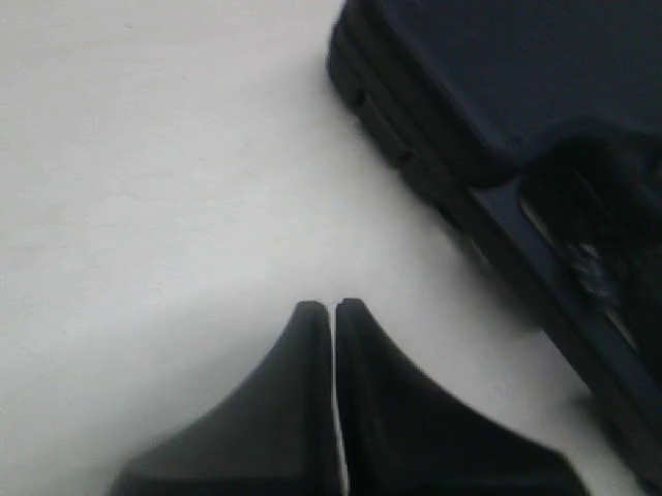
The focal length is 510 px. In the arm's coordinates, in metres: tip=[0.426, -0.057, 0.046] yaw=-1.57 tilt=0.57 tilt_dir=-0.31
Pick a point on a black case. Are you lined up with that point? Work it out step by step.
Black case: pixel (470, 90)
Spot straight below the gripper: (294, 344)
Offset right in the picture ≈ 0.050 m
Offset up in the picture ≈ 0.083 m
Picture right, in the arm's axes = (cos(yaw), sin(yaw)) = (cos(-1.57), sin(-1.57)) = (0.001, -1.000)
Picture up, in the arm's axes = (-sin(yaw), cos(yaw)) = (1.000, 0.001)
Move = offset right × picture right + offset up × picture up = 0.050 × (0.001, -1.000) + 0.083 × (1.000, 0.001) = (0.083, -0.050) m
Goal = tip + move = (0.426, -0.057) + (0.083, -0.050) = (0.509, -0.107) m
Length of the move = √(0.083² + (-0.050)²) = 0.097 m
Lined up (within 0.02 m)? 0.097 ≥ 0.02, so no
